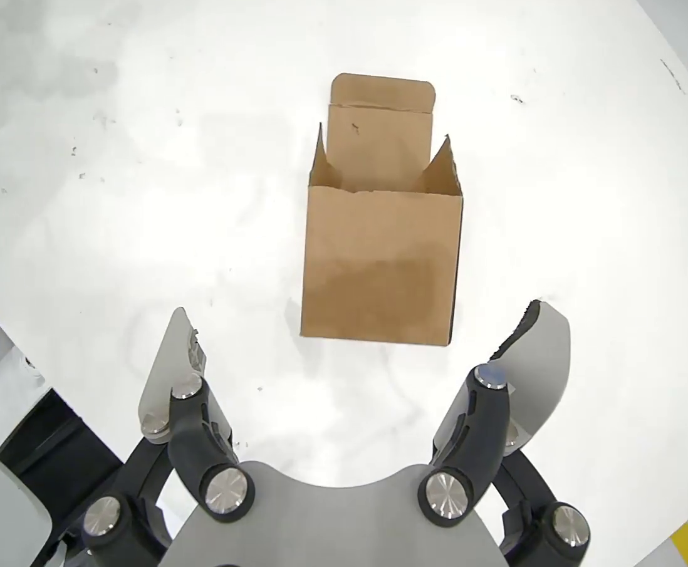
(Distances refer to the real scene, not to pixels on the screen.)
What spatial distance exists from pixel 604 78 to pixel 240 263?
332 mm

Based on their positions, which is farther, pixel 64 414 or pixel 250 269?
pixel 64 414

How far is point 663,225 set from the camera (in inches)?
9.01

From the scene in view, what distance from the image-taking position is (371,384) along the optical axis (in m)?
0.24

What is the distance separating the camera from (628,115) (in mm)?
223

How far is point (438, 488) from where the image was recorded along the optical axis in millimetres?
54

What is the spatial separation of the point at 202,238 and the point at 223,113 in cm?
9.7

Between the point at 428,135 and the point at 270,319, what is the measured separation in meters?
0.19

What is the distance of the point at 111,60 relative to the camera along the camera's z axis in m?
0.23

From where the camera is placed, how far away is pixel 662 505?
0.812ft

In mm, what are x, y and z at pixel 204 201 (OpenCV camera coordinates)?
(-110, -63, 236)

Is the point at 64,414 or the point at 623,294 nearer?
the point at 623,294

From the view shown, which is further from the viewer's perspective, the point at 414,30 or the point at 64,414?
the point at 64,414

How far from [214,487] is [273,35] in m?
0.28

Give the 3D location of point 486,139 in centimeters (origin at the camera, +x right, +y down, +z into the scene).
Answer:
(10.9, -11.2, 22.8)

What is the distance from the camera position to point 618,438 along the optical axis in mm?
244

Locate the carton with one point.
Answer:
(381, 242)

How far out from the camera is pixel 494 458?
2.35 inches
